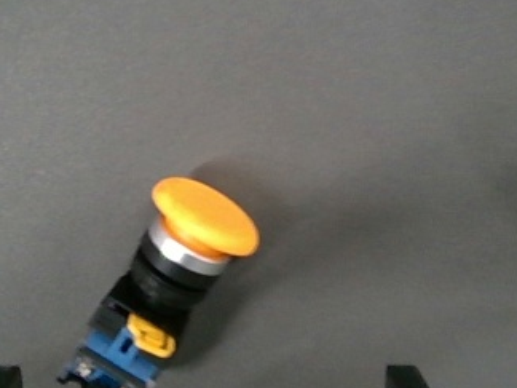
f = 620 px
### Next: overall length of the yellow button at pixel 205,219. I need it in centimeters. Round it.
4 cm

